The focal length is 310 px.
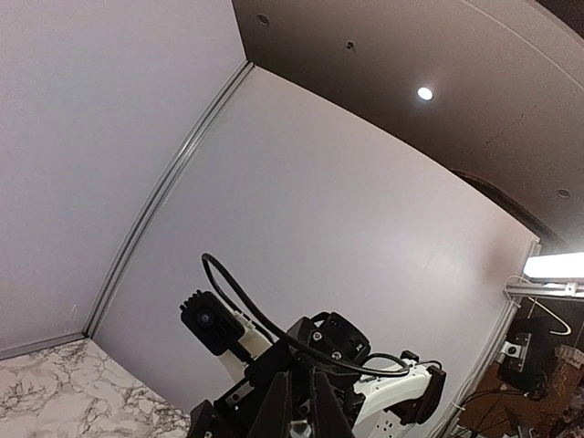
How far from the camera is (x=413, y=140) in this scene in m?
2.44

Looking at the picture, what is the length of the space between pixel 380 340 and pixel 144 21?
34.90 inches

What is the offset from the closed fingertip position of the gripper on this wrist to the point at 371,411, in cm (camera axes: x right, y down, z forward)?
(9.9, 19.8, 26.2)

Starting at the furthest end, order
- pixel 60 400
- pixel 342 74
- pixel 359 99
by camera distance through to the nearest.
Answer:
pixel 359 99, pixel 342 74, pixel 60 400

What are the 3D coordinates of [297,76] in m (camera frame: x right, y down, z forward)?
(0.002, -1.273, 2.424)

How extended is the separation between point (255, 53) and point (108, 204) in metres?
2.26

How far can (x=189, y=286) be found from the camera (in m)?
0.77

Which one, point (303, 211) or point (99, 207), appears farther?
point (303, 211)

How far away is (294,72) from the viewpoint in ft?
7.89

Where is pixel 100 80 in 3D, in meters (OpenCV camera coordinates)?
(-0.348, -0.255, 0.427)

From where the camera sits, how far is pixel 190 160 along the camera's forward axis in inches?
32.41

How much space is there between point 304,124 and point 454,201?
18.69 inches

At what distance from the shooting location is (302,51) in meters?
2.09

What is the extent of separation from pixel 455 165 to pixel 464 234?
1966mm

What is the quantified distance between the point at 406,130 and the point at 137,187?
7.312 feet

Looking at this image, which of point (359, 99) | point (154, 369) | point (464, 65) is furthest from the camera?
point (359, 99)

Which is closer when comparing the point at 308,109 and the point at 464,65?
the point at 308,109

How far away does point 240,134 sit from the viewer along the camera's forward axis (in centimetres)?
83.1

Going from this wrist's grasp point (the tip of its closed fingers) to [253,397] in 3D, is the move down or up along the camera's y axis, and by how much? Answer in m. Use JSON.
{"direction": "down", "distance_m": 0.089}

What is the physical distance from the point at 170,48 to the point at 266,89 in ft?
1.18

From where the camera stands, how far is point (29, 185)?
38.5 centimetres

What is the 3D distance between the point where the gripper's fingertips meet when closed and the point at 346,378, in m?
0.12

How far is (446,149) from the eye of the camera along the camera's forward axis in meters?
2.29

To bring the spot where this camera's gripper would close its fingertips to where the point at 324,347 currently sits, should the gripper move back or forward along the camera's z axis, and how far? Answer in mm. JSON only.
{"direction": "forward", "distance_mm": 135}

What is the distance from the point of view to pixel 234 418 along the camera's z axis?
0.730 feet

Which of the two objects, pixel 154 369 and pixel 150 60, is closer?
pixel 150 60

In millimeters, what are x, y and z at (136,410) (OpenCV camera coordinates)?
(-375, 429, 561)
